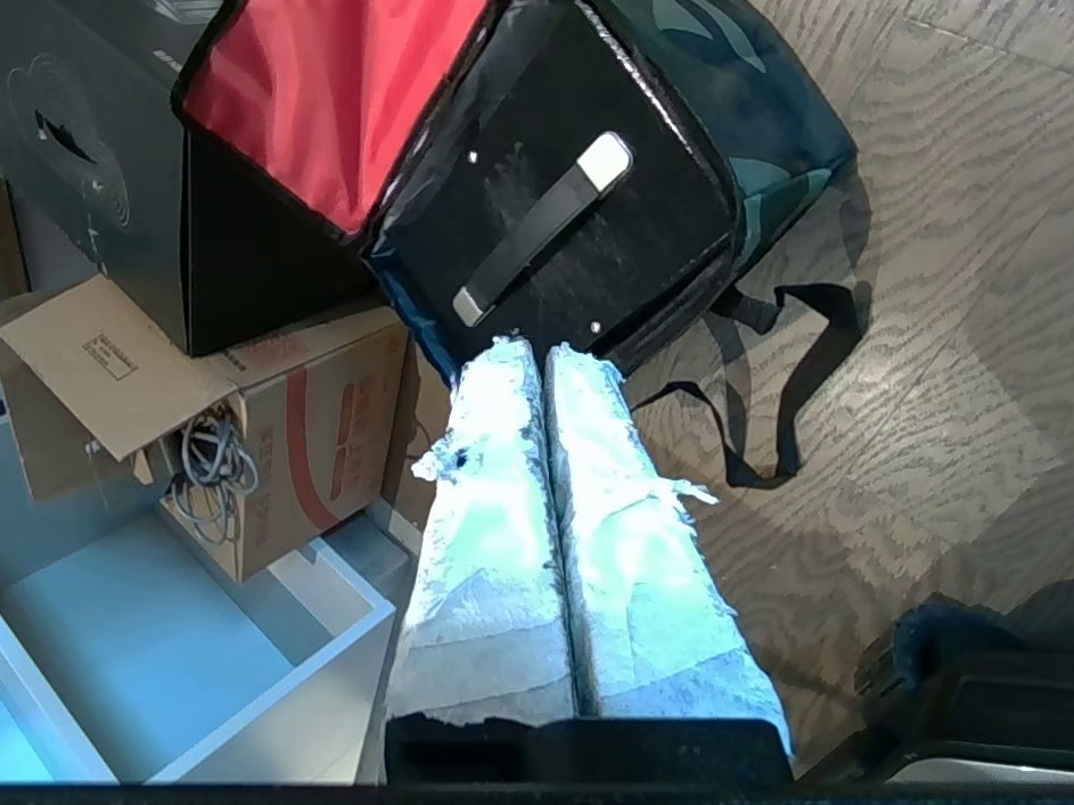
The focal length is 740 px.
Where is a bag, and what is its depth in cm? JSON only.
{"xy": [560, 155], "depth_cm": 46.6}
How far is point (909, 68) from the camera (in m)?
0.45
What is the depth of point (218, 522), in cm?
83.0
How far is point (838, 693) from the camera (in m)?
0.67
